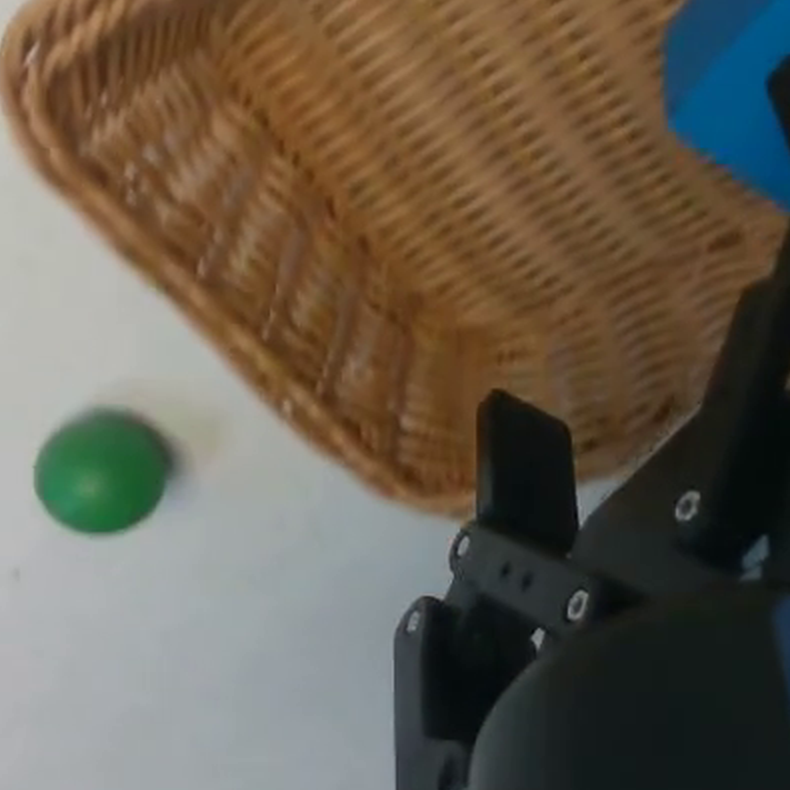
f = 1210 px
- gripper aperture needed for the green ball, in centimetres? Roughly is fine. Return JSON.
- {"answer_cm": 4}
- Which is closest to the camera between the wicker basket and the green ball? Return JSON.
- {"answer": "wicker basket"}
